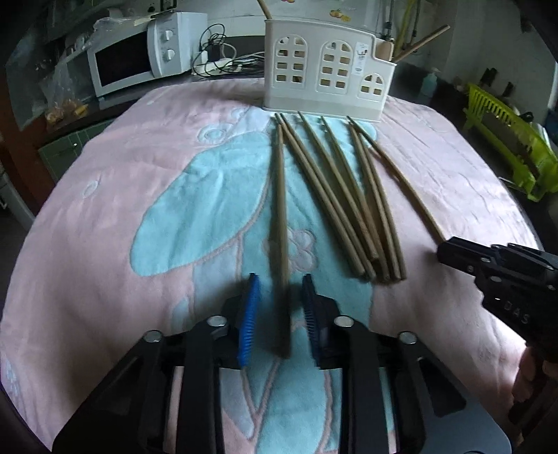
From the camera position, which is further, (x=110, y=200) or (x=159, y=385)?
(x=110, y=200)

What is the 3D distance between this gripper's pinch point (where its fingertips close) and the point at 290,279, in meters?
0.006

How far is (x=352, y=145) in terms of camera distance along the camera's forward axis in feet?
0.775

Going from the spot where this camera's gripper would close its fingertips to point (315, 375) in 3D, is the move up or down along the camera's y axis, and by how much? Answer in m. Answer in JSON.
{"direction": "down", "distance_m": 0.047}

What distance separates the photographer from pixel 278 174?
18.9cm

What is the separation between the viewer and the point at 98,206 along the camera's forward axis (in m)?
0.156

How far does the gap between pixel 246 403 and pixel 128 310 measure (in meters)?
0.092

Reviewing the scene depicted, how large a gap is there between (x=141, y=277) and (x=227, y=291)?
6.3 centimetres

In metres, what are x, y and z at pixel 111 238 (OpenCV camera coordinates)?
(-0.140, 0.010, 0.137)

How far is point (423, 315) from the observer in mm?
116

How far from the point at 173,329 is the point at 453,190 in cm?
31.7

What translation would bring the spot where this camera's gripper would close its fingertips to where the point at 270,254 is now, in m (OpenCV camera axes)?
(-0.007, -0.016, 0.013)

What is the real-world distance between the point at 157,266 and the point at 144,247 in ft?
0.069

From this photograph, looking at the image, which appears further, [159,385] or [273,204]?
[273,204]

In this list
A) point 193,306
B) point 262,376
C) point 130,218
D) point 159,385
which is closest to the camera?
point 159,385

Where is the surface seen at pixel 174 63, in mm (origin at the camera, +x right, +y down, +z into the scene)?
(-351, -533, 491)

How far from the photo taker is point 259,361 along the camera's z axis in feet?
0.330

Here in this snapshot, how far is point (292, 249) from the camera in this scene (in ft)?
0.480

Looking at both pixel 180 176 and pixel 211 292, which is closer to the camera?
pixel 211 292

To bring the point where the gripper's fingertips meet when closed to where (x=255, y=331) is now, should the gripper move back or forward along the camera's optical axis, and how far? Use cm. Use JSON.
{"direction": "back", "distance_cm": 1.9}

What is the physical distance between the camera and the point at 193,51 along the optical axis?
0.529 meters

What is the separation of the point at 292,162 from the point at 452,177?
22.7 centimetres

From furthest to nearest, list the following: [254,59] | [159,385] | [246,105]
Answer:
[254,59] → [246,105] → [159,385]

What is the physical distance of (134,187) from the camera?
0.173 meters

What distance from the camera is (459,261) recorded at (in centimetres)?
11.9

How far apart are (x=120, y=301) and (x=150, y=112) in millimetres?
342

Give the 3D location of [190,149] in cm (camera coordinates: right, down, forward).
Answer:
(-10.0, -8.3, 21.2)
